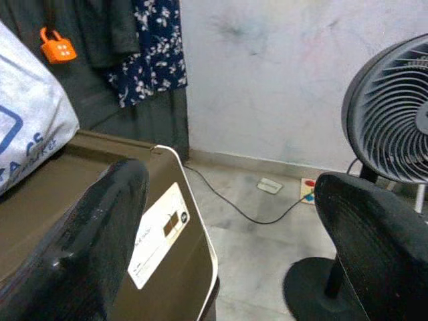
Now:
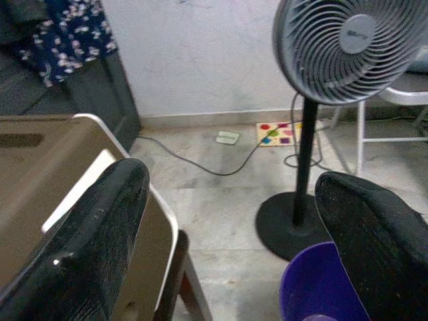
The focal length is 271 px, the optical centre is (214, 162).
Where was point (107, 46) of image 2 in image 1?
[179, 81]
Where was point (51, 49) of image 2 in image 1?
[133, 77]
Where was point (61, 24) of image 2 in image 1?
[146, 57]
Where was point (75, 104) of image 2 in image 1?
[138, 126]
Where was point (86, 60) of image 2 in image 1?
[158, 90]
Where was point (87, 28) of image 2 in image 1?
[166, 63]
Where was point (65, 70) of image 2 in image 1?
[139, 96]
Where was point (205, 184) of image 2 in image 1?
[239, 228]
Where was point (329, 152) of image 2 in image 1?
hidden
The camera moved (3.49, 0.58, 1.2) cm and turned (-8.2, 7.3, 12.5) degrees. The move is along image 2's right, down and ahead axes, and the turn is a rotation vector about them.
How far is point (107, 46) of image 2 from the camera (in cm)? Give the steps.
Same point in image 1: (179, 81)
Lens distortion: small
Without the rotation = (179, 81) rotated by (8.2, -7.3, -12.5) degrees = (118, 48)
Shift in x = 118 - 107 = 11 px
Pixels from centre = 118 - 214 = -96 px
Depth = (focal length * move right - pixels from centre * move ahead) / shift = (271 * 3.49 - (-96) * 1.2) / 11 = (945.79 - (-115.2)) / 11 = 1060.99 / 11 = 96.5 cm
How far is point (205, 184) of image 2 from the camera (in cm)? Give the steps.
Same point in image 1: (239, 228)
Lens distortion: small
Without the rotation = (239, 228) rotated by (8.2, -7.3, -12.5) degrees = (214, 185)
Shift in x = 214 - 205 = 9 px, too small to triangulate
Estimated depth ≈ 113.9 cm
